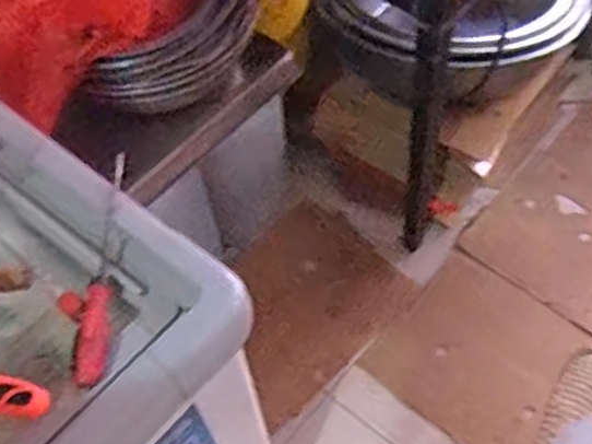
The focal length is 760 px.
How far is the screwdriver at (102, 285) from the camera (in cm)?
76.3
